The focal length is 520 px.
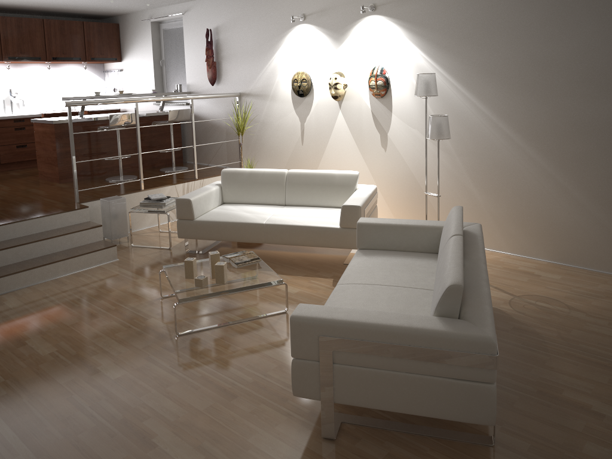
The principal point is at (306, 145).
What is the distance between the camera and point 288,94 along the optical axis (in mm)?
6392

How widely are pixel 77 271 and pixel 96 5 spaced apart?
4353 mm

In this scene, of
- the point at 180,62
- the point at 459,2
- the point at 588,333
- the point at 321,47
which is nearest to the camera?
the point at 588,333

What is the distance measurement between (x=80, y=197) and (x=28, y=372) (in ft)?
9.34

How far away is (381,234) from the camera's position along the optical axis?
384cm

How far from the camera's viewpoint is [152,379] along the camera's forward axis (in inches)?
116

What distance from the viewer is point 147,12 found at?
8.21 metres

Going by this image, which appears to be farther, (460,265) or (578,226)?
(578,226)

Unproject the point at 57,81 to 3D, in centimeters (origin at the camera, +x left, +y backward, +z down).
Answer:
(414, -870, -107)

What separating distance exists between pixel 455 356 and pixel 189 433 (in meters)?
1.30

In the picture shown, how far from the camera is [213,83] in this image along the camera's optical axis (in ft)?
23.7

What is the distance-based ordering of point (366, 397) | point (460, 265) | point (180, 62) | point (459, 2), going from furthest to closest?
1. point (180, 62)
2. point (459, 2)
3. point (460, 265)
4. point (366, 397)

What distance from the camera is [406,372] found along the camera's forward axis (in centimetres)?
226

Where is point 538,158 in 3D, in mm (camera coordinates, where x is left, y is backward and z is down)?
(-2008, -4526, 107)

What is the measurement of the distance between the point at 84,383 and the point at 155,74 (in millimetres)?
6026

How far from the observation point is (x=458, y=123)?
16.3 ft

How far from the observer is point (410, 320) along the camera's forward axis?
2.30m

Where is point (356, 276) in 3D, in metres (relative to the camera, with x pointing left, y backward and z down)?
(-0.32, -3.32, 0.83)

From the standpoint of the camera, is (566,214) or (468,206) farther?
(468,206)

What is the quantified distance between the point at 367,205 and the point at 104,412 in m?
2.72

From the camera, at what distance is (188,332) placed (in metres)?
3.46

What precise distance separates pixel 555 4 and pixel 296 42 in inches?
114

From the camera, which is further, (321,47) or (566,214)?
(321,47)
